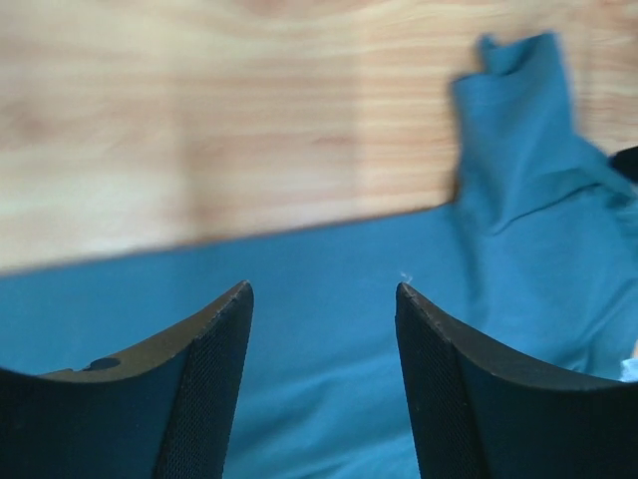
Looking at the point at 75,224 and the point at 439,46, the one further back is the point at 439,46.
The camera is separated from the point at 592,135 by 0.351 m.
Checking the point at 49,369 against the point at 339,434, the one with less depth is the point at 49,369.
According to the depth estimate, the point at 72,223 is 0.230 m from the camera.
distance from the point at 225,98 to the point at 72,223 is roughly 0.120 m
